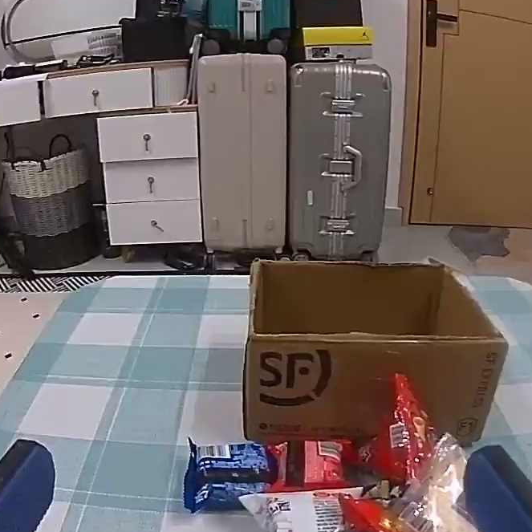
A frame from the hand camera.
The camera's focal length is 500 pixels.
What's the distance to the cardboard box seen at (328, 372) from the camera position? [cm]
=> Looks like 36.3cm.
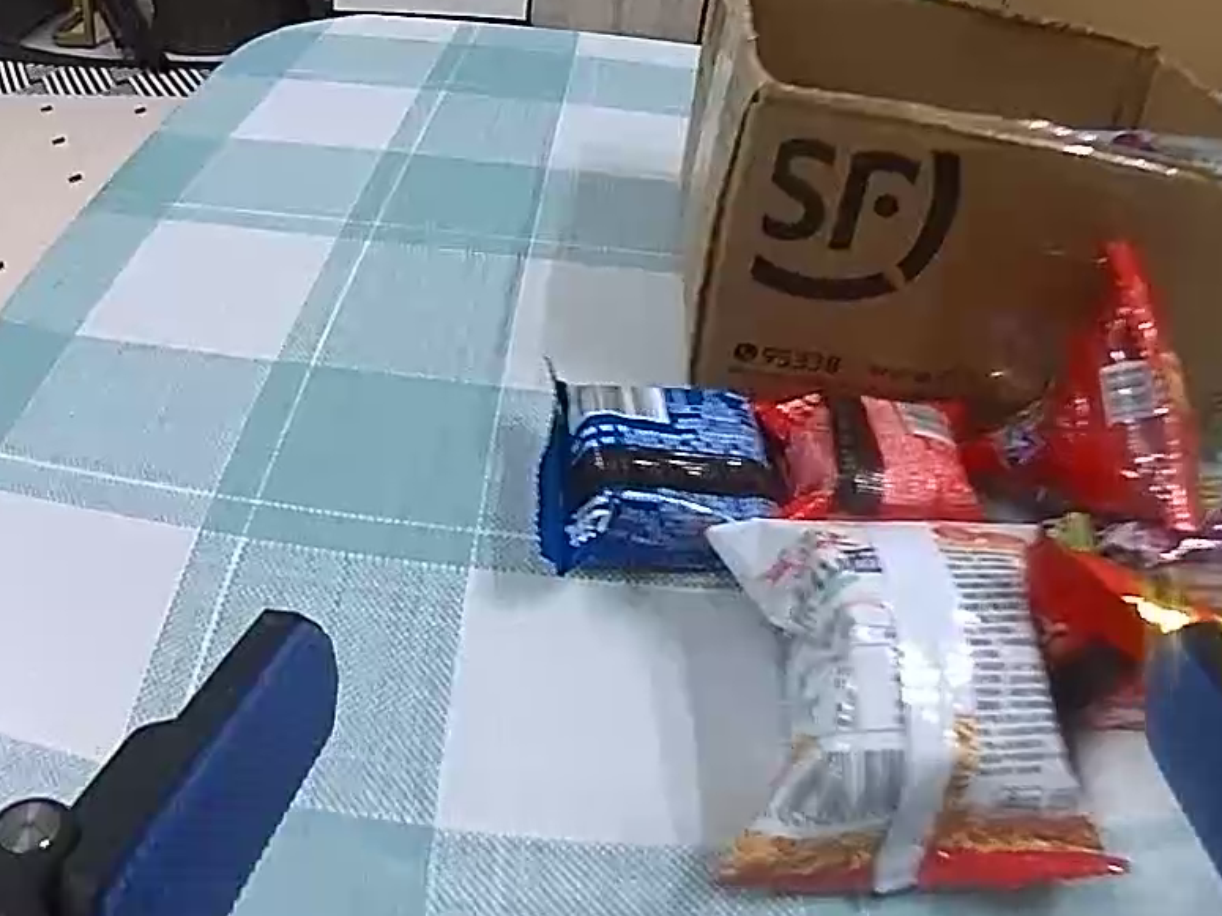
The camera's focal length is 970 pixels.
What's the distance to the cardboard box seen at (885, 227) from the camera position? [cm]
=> Looks like 26.5cm.
